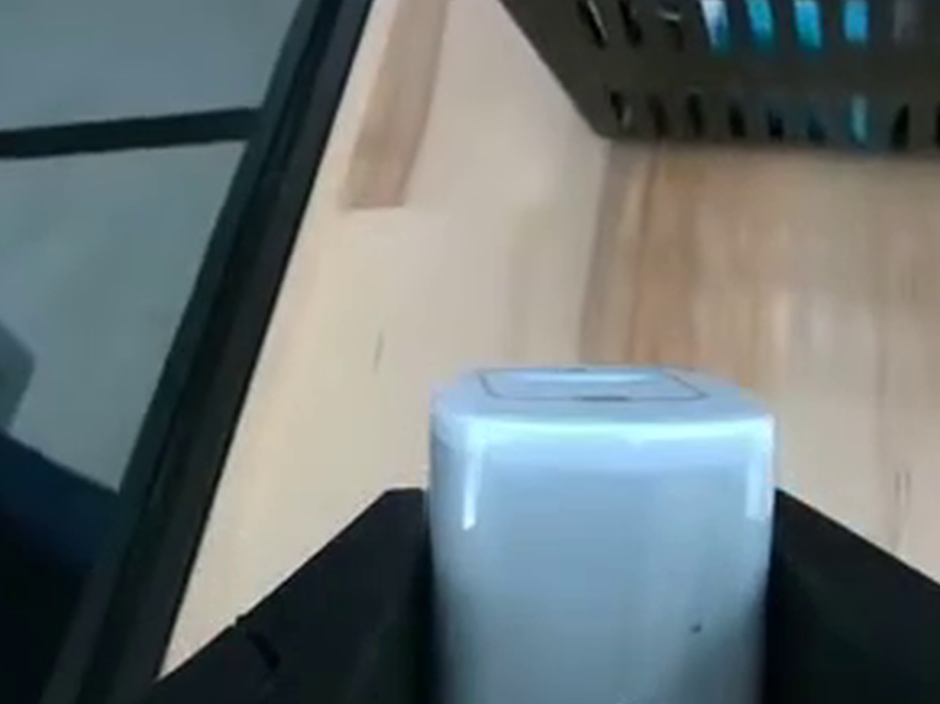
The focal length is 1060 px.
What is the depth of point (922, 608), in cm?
7.7
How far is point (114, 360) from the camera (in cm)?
132.6
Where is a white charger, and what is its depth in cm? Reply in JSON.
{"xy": [595, 460], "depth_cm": 8.2}
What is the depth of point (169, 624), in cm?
17.7
